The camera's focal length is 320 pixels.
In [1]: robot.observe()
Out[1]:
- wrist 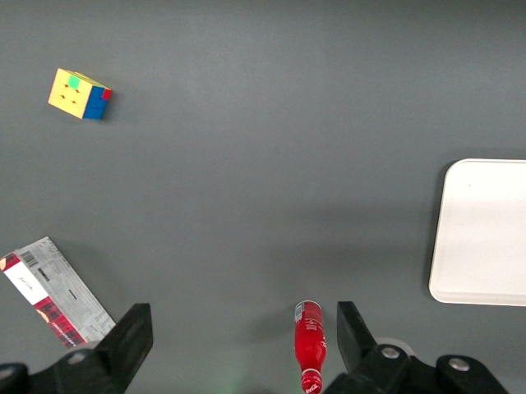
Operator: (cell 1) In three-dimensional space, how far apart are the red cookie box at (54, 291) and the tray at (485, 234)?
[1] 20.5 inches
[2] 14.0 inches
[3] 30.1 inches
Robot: 3
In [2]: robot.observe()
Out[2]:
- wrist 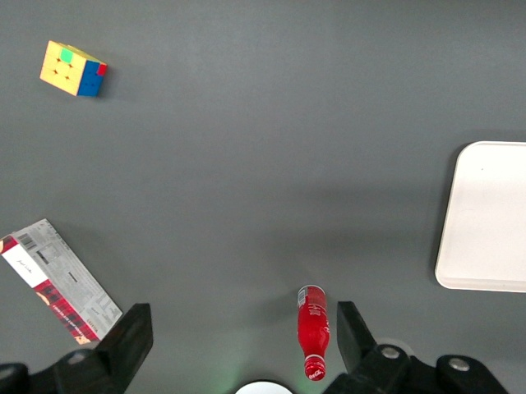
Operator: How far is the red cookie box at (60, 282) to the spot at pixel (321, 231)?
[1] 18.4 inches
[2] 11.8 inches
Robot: 1
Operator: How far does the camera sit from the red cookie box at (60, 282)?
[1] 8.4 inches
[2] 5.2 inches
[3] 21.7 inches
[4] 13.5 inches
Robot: 3
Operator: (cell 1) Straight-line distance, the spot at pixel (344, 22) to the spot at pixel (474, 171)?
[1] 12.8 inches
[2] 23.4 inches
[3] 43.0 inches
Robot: 1
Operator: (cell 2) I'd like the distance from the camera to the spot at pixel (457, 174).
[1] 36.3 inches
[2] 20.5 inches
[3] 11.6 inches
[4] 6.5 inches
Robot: 2
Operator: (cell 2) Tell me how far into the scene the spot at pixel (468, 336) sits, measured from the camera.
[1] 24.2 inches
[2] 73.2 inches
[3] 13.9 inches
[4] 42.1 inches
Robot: 1
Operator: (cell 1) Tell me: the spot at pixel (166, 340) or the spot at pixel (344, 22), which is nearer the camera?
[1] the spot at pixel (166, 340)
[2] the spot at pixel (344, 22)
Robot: 2
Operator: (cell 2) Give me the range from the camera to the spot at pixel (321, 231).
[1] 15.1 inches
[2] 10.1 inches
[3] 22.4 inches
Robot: 3
